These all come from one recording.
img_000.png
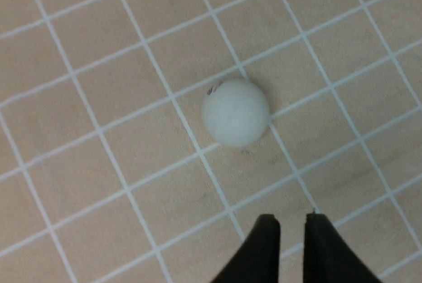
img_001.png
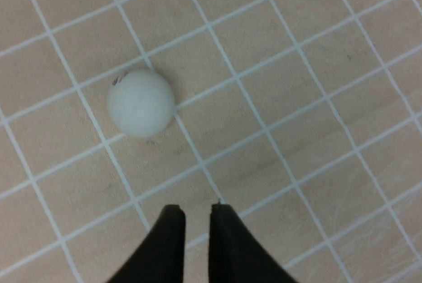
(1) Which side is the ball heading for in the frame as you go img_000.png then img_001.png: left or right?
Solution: Left.
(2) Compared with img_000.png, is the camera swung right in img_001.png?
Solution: Yes.
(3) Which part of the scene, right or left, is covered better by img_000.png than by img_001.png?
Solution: Left.
